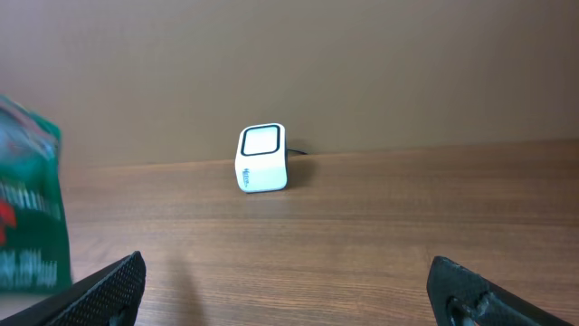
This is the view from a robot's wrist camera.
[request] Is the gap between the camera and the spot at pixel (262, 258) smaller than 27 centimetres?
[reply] No
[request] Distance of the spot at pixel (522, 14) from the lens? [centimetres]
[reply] Depth: 45.9 centimetres.
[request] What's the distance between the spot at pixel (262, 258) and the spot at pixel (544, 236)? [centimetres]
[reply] approx 32.8 centimetres
